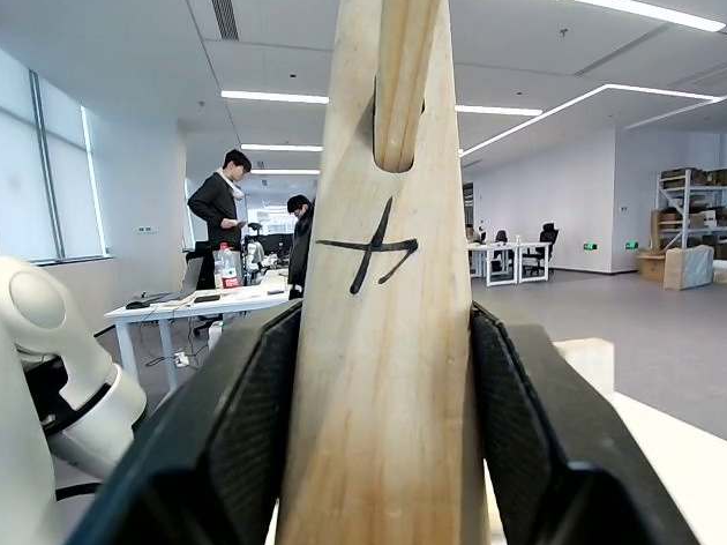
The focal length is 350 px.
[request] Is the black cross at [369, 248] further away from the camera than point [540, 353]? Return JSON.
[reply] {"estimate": true}
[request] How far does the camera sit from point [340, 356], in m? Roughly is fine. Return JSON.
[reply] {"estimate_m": 0.08}
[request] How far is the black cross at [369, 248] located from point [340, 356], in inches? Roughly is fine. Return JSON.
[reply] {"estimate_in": 1}
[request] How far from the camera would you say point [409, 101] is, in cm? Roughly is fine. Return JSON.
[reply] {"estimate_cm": 8}
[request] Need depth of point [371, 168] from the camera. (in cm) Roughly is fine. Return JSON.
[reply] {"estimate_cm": 9}
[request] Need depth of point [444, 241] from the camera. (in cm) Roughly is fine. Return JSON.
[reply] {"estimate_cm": 9}
